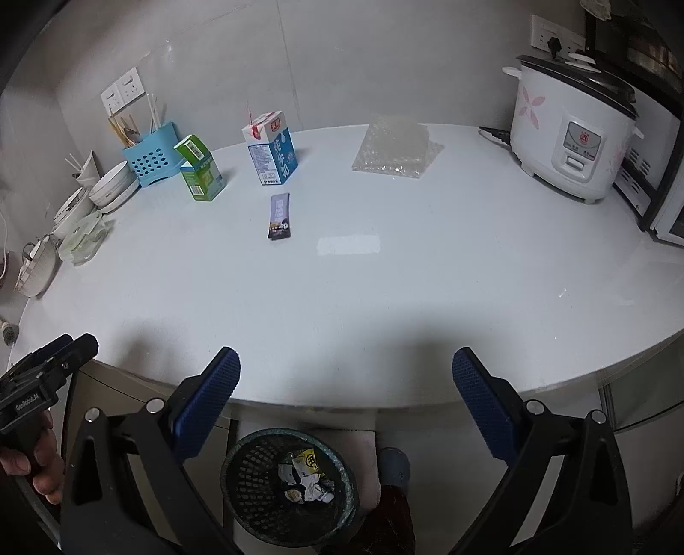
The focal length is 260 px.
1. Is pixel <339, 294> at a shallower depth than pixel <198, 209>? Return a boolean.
true
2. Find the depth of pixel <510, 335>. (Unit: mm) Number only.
204
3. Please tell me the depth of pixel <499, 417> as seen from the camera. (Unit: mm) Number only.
63
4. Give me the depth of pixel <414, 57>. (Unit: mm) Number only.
371
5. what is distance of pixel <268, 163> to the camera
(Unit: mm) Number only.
367
